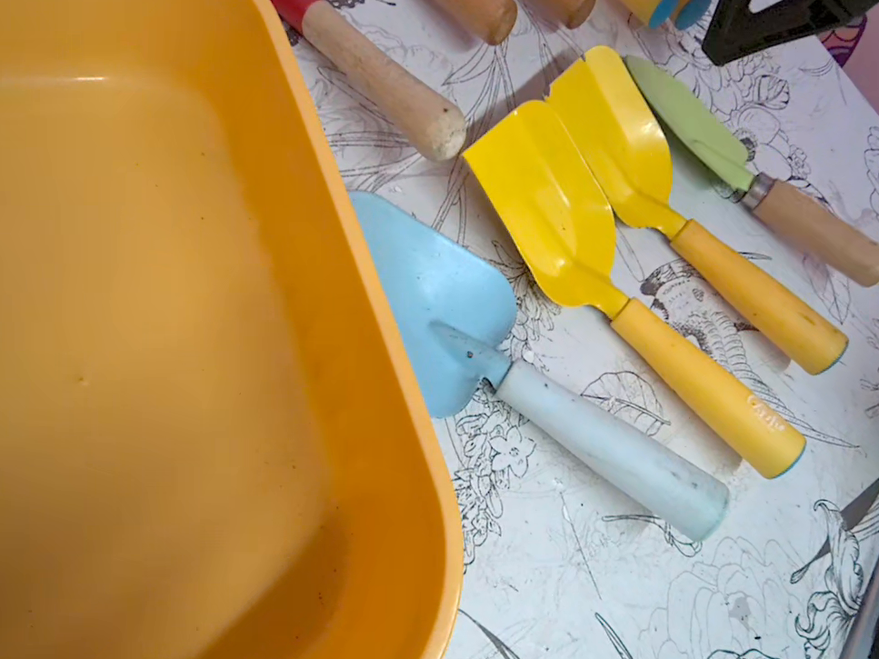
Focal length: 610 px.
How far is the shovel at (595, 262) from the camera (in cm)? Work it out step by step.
True size ≈ 18.4 cm
Opposite edges: (493, 128), (746, 460)
Apparent size = √((746 − 493)² + (460 − 128)²) = 417 px
Distance = focal length × true size / apparent size = 610 × 18.4 / 417 = 26.9 cm
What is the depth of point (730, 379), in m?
0.28
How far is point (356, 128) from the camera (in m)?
0.28
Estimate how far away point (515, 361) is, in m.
0.25
